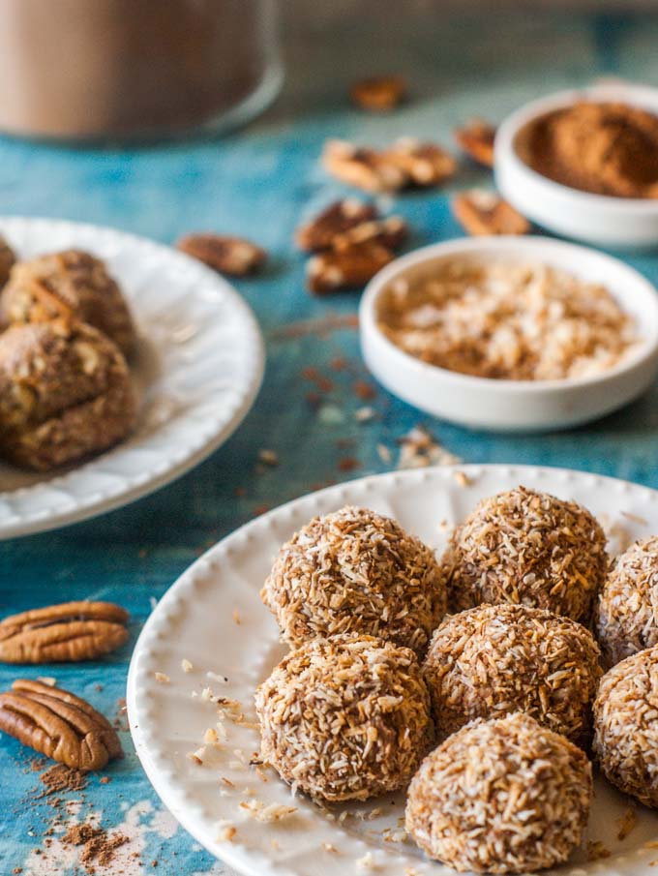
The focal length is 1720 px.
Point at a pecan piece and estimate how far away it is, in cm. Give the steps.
Pixel: (224, 253)
Edges: (177, 241), (263, 262)
Apparent size = sqrt((263 - 177)^2 + (262 - 241)^2) = 89 px
True size ≈ 2.9 cm
Depth = focal length * true size / apparent size = 1720 * 2.9 / 89 = 56.0 cm
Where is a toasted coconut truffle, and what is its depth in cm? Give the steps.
Pixel: (501, 797)
Edges: (406, 816), (590, 779)
Apparent size = sqrt((590 - 406)^2 + (816 - 779)^2) = 188 px
True size ≈ 3.6 cm
Depth = focal length * true size / apparent size = 1720 * 3.6 / 188 = 32.9 cm
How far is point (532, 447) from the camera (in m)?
0.475
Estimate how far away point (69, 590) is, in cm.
42.4
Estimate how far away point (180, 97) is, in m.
0.623
